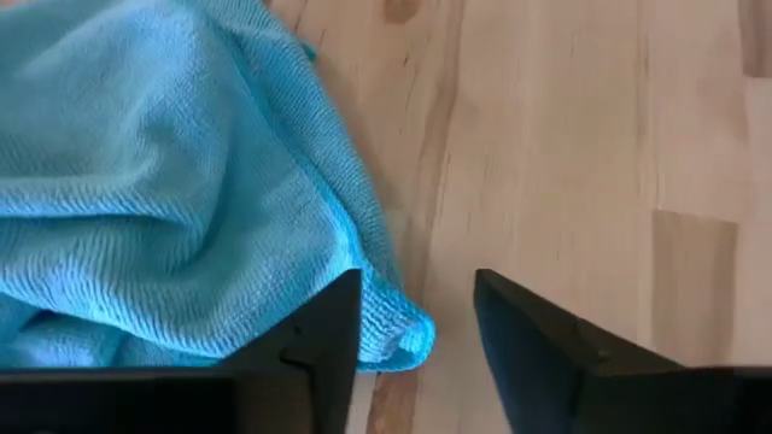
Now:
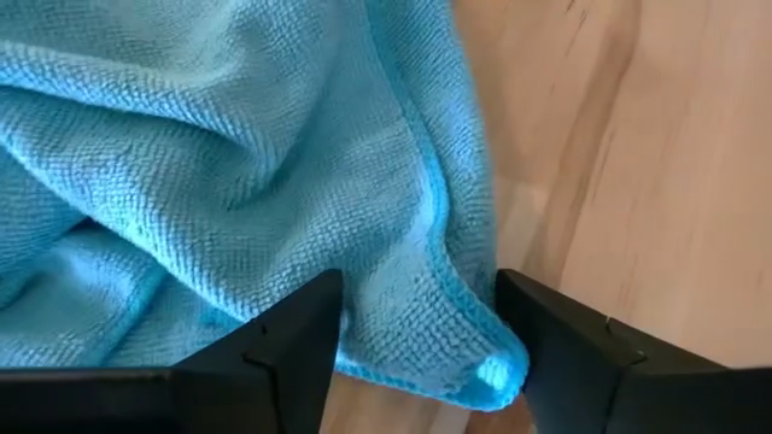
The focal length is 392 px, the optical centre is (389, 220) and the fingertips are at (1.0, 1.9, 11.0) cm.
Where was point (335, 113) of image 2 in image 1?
[243, 175]
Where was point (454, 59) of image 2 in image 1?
[328, 113]
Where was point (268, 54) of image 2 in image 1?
[177, 144]
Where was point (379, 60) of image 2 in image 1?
[268, 124]
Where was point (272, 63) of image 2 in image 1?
[181, 151]
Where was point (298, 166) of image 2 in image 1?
[223, 225]
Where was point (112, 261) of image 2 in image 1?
[68, 342]
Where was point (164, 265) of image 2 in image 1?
[128, 330]
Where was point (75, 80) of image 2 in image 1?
[16, 201]
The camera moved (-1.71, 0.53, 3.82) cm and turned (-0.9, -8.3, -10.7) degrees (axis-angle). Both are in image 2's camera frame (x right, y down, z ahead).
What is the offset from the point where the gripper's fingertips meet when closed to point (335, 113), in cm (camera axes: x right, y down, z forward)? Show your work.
Same point in image 1: (243, 175)
Lens distortion: small
With the camera's turn undone = (243, 175) rotated by (0.9, 8.3, 10.7) degrees = (315, 150)
Parallax in y = 150 - 113 = 37 px
Pixels from centre = 150 - 220 = -70 px
Depth = (focal length * move down - pixels from centre * move ahead) / parallax = (392 * 0.53 - (-70) * 3.82) / 37 = (207.76 - (-267.4)) / 37 = 475.16 / 37 = 12.8 cm
Right of the camera = (x - centre x) * depth / focal length = (335 - 389) * 12.8 / 392 = -1.8 cm
Down from the camera = (y - centre y) * depth / focal length = (113 - 220) * 12.8 / 392 = -3.5 cm
Offset = (right, down, depth) - fingertips = (-1.8, -3.5, 12.8) - (1.0, 1.9, 11.0) = (-2.8, -5.4, 1.8) cm
Is that point where the fingertips would close? no
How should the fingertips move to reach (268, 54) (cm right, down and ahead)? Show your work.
Same point in image 1: (177, 144)
Lens distortion: small
With the camera's turn undone = (177, 144) rotated by (0.9, 8.3, 10.7) degrees = (261, 112)
Parallax in y = 112 - 54 = 58 px
Pixels from centre = 112 - 220 = -108 px
Depth = (focal length * move down - pixels from centre * move ahead) / parallax = (392 * 0.53 - (-108) * 3.82) / 58 = (207.76 - (-412.56)) / 58 = 620.32 / 58 = 10.7 cm
Right of the camera = (x - centre x) * depth / focal length = (268 - 389) * 10.7 / 392 = -3.3 cm
Down from the camera = (y - centre y) * depth / focal length = (54 - 220) * 10.7 / 392 = -4.5 cm
Offset = (right, down, depth) - fingertips = (-3.3, -4.5, 10.7) - (1.0, 1.9, 11.0) = (-4.3, -6.4, -0.3) cm
Is that point where the fingertips would close? no
